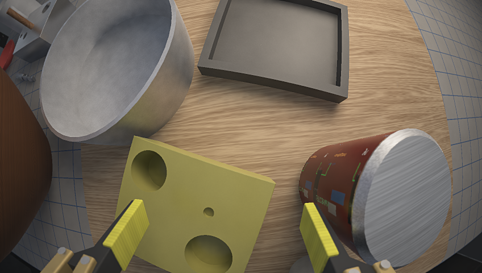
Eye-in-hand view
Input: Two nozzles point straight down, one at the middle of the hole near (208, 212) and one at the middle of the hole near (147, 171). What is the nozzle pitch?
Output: 5.4 cm
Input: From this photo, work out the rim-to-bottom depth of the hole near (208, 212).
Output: 0.4 cm
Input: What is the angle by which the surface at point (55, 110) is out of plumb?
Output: 1°
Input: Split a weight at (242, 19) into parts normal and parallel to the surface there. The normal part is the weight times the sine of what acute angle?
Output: 90°
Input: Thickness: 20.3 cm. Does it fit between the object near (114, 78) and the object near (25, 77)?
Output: No
